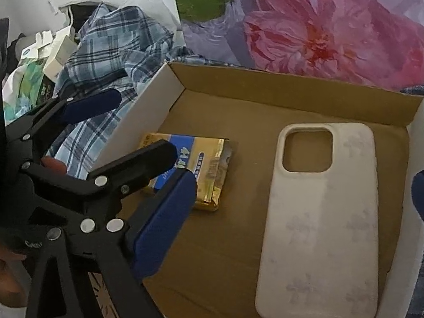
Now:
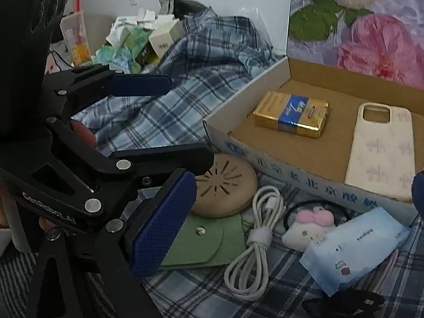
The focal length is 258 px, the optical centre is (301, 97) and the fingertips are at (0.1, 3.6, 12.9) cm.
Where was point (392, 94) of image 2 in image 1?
[337, 102]
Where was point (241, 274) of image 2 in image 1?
out of view
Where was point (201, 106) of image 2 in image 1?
[88, 162]
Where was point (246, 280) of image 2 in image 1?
out of view
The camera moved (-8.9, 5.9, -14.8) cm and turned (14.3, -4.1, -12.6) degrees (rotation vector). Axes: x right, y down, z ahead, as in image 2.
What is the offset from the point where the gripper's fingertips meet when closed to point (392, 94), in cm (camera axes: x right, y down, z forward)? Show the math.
In image 1: (337, 102)
Lens distortion: small
Corrected for the turn = (337, 102) rotated by (-14.3, 4.1, 12.6) degrees = (348, 179)
Disparity in y = 179 - 94 = 85 px
Pixels from centre = 179 - 97 = 82 px
Depth = (focal length * move down - pixels from centre * move ahead) / disparity = (258 * 5.9 - 82 * (-14.8)) / 85 = (1522.2 - (-1213.6)) / 85 = 2735.8 / 85 = 32.2 cm
Right of the camera ≈ 11.9 cm
Down from the camera ≈ -0.3 cm
From the fingertips = (right, down, depth) - fingertips = (11.9, -0.3, 32.2) - (0.1, 3.6, 12.9) = (11.8, -3.9, 19.3) cm
Between the fingers? no
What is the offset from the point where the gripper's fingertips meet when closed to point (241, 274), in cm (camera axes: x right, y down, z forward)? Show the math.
In image 1: out of view, so can't triangulate
Depth by eye ≈ 16.0 cm
Right of the camera ≈ -4.6 cm
Down from the camera ≈ 13.6 cm
From the fingertips = (right, down, depth) - fingertips = (-4.6, 13.6, 16.0) - (0.1, 3.6, 12.9) = (-4.7, 10.0, 3.1) cm
Between the fingers? no
